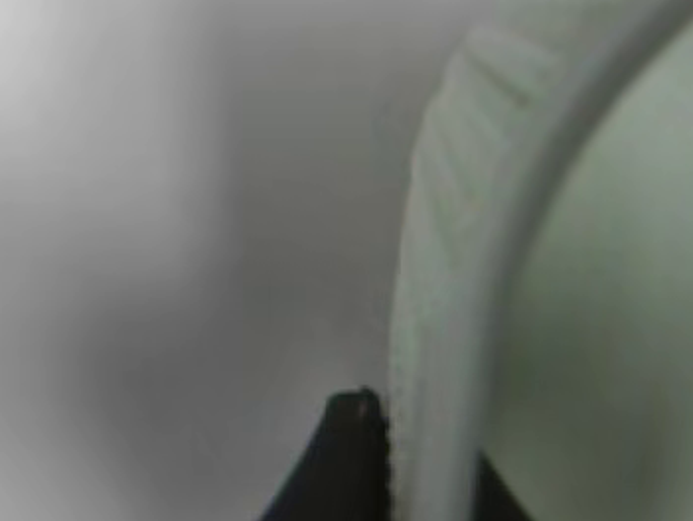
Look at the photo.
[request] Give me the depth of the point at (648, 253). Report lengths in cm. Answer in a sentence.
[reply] From the lens, the point at (648, 253) is about 16.9 cm away.
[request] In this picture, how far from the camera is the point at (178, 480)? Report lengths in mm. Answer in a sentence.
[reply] In this image, the depth of the point at (178, 480) is roughly 214 mm.
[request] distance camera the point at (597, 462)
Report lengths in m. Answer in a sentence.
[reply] Relative to the camera, the point at (597, 462) sits at a depth of 0.176 m.
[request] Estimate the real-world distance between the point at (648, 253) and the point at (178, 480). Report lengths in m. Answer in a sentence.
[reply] As the crow flies, the point at (648, 253) to the point at (178, 480) is 0.111 m.
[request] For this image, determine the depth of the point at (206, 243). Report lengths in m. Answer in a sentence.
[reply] Seen from the camera, the point at (206, 243) lies at a depth of 0.195 m.
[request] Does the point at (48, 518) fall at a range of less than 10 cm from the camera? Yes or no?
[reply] No
